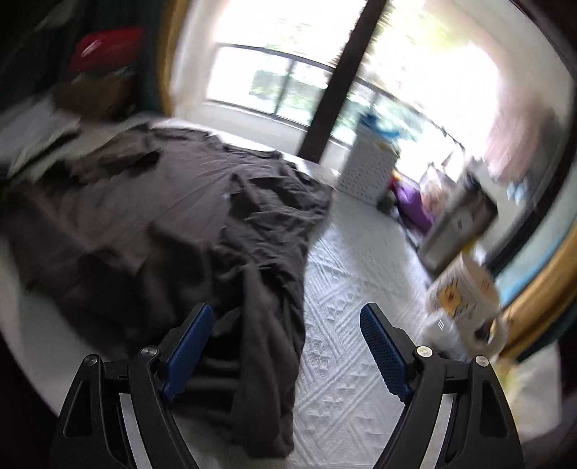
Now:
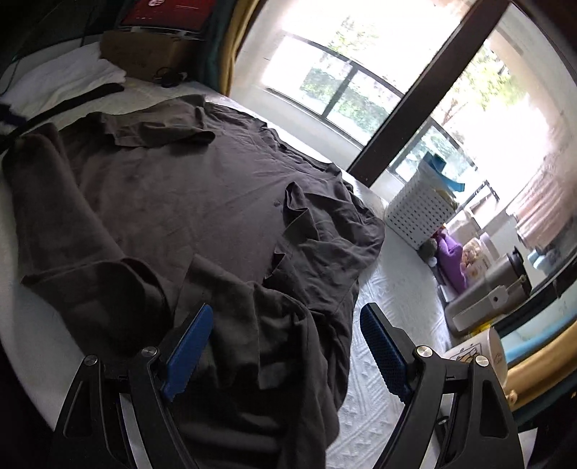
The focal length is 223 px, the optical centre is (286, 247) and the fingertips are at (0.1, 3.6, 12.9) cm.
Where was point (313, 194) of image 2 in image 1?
[256, 179]
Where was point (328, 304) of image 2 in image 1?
[274, 259]
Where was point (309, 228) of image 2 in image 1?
[251, 205]
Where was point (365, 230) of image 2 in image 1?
[310, 196]
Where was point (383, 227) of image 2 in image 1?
[330, 190]
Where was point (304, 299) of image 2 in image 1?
[253, 260]
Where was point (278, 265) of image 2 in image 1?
[223, 237]
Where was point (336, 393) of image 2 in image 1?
[295, 335]
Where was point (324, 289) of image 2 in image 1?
[270, 249]
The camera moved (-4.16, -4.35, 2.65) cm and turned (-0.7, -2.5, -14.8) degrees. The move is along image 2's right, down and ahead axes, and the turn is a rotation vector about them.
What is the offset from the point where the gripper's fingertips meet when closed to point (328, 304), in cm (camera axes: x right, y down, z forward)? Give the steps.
Same point in image 1: (274, 259)
Lens distortion: small
Without the rotation = (274, 259) rotated by (0.7, 2.5, 14.8) degrees = (281, 254)
Parallax in y = 254 − 304 = -50 px
Pixels from centre = 254 − 247 = 7 px
Depth = (focal length × move down − pixels from centre × move ahead) / parallax = (223 × (-4.35) − 7 × 2.65) / (-50) = (-970.05 − 18.55) / (-50) = -988.6 / (-50) = 19.8 cm
Right of the camera ≈ 3.8 cm
Down from the camera ≈ 5.2 cm
From the fingertips = (right, down, depth) − fingertips = (3.8, 5.2, 19.8) − (0.1, 3.6, 12.9) = (3.7, 1.6, 6.9) cm
Between the fingers? no
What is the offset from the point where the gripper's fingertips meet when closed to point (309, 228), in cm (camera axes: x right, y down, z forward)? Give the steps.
Same point in image 1: (251, 205)
Lens distortion: small
Without the rotation = (251, 205) rotated by (0.7, 2.5, 14.8) degrees = (273, 196)
Parallax in x = 273 − 309 = -36 px
Pixels from centre = 273 − 286 = -13 px
Depth = (focal length × move right − pixels from centre × move ahead) / parallax = (223 × (-4.16) − (-13) × 2.65) / (-36) = (-927.68 − (-34.45)) / (-36) = -893.23 / (-36) = 24.8 cm
Right of the camera = (x − centre x) × depth / focal length = (309 − 286) × 24.8 / 223 = 2.6 cm
Down from the camera = (y − centre y) × depth / focal length = (228 − 247) × 24.8 / 223 = -2.1 cm
From the fingertips = (right, down, depth) − fingertips = (2.6, -2.1, 24.8) − (0.1, 3.6, 12.9) = (2.5, -5.7, 11.9) cm
Between the fingers? no
